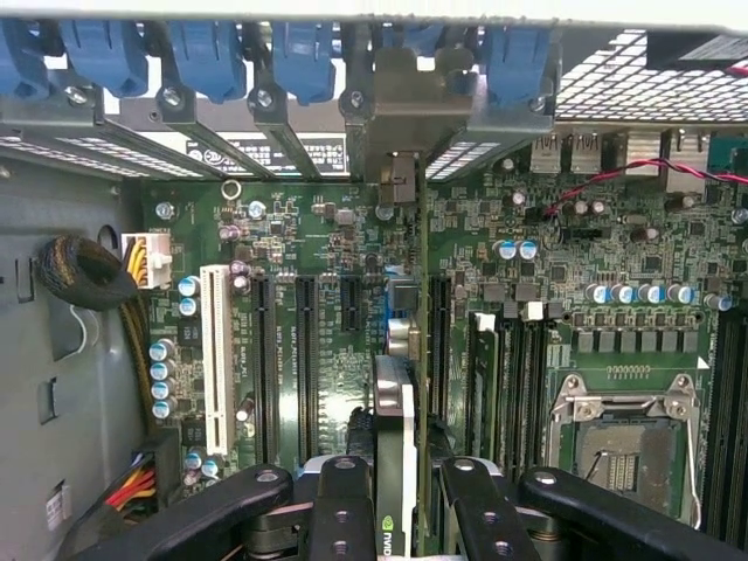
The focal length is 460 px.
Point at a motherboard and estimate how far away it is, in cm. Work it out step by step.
Location: (573, 326)
Opposite edges: (150, 308), (715, 344)
Apparent size = √((715 − 150)² + (344 − 308)²) = 566 px
Real size ≈ 27.3 cm
Depth = focal length × real size ÷ apparent size = 460 × 27.3 ÷ 566 = 22.2 cm
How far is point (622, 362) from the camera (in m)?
0.224
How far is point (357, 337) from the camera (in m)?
0.219
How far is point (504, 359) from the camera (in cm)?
22.0
